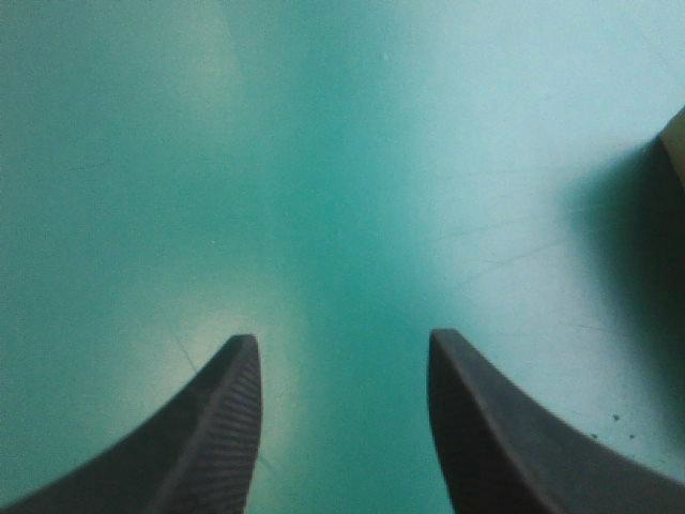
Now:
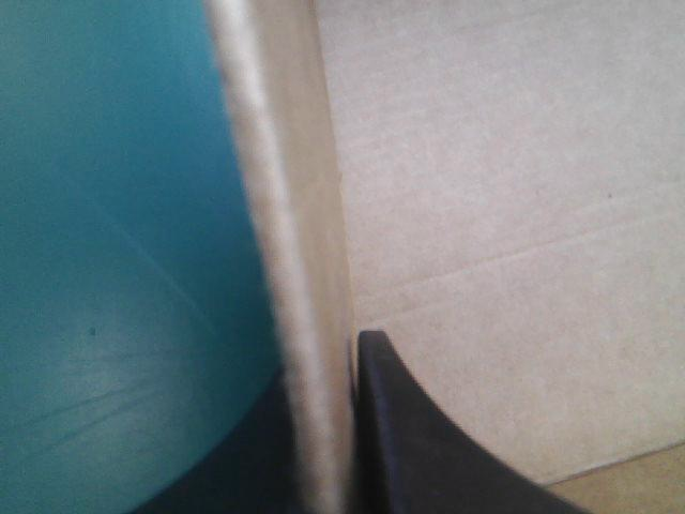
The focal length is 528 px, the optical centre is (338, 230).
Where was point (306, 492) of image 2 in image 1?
on the gripper
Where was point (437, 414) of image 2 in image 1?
on the gripper
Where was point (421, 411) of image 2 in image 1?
on the gripper
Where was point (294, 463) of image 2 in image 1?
on the gripper
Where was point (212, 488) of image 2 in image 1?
on the gripper
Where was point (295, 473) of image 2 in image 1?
on the gripper
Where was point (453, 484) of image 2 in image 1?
on the gripper
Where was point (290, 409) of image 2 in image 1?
on the gripper
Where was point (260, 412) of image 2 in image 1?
on the gripper
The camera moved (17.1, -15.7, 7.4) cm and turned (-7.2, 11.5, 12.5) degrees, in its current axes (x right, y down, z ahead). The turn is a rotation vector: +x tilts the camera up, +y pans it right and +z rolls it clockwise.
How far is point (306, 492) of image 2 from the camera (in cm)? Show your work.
Match in image 1: it moves with the camera, so can't triangulate
Estimated depth ~ 6.5 cm
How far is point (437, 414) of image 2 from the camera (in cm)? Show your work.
Match in image 1: it moves with the camera, so can't triangulate
Estimated depth ~ 8.2 cm
